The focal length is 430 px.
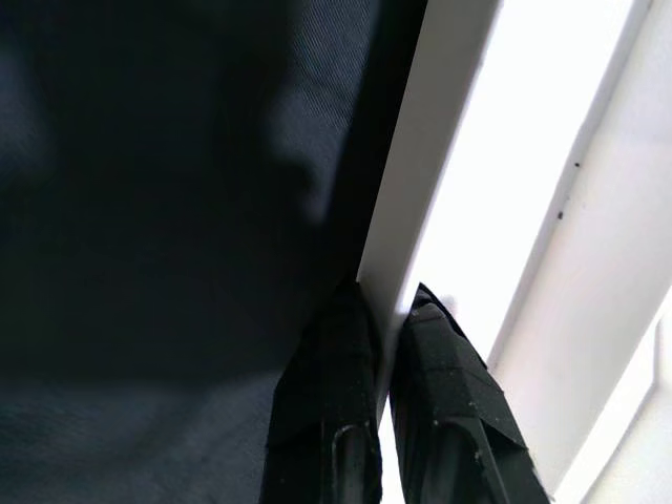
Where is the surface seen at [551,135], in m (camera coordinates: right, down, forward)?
(0.063, -0.033, 0.122)

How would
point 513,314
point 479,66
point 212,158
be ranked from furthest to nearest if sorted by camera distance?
point 513,314, point 212,158, point 479,66

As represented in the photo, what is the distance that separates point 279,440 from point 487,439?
0.03 meters

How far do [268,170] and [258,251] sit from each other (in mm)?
19

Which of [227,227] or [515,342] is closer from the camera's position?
[227,227]

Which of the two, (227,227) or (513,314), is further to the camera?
(513,314)

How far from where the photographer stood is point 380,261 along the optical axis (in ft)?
0.27

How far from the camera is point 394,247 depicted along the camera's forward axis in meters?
0.08

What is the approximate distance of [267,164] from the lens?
0.305 feet

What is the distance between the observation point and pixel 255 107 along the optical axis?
0.09m

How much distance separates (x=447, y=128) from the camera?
6.7 centimetres

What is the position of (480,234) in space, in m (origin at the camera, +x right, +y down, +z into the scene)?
(0.043, -0.004, 0.125)

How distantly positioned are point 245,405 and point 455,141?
0.302 feet

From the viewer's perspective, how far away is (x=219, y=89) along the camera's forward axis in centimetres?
8.4

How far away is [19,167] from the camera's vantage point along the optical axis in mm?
80

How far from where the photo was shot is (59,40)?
7.4cm

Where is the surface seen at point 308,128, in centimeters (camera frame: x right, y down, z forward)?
(-0.6, -2.7, 9.3)

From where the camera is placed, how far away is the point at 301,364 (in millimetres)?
69

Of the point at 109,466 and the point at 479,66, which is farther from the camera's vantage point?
the point at 109,466

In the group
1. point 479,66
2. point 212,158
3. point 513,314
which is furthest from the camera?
point 513,314

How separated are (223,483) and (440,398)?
0.10 m

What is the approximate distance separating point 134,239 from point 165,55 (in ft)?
0.12

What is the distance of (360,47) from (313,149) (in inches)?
0.94
